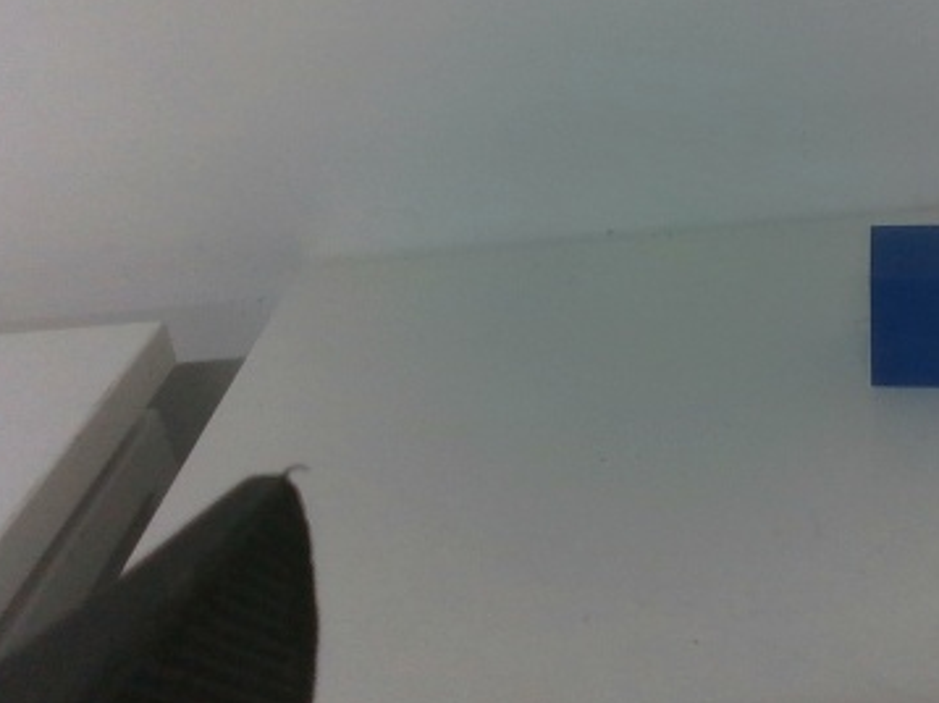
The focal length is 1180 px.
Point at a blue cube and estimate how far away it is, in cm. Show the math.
Pixel: (935, 274)
Edge pixels: (936, 226), (936, 386)
Span in pixels = 386 - 226 = 160 px
Physical span ≈ 6.8 cm
Depth = focal length × physical span / span in pixels = 1180 × 6.8 / 160 = 50.1 cm
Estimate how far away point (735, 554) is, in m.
0.411
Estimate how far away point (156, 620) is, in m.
0.087
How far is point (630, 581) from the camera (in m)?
0.404
